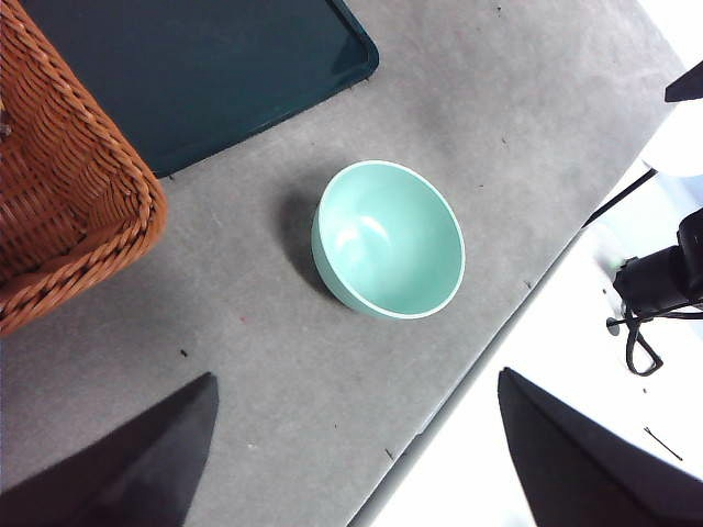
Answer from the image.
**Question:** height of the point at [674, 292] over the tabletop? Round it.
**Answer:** 7 centimeters

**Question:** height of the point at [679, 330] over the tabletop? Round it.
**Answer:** 0 centimeters

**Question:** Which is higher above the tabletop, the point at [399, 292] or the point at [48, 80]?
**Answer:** the point at [48, 80]

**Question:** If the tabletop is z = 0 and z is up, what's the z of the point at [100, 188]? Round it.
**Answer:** 4 centimeters

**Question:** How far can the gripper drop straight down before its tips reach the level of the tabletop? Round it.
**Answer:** 22 centimeters

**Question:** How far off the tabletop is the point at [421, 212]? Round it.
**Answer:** 3 centimeters

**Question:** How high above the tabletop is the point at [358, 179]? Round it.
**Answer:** 4 centimeters

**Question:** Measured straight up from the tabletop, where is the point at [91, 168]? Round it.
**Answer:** 4 centimeters

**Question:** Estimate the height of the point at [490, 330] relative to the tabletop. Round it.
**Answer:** 0 centimeters

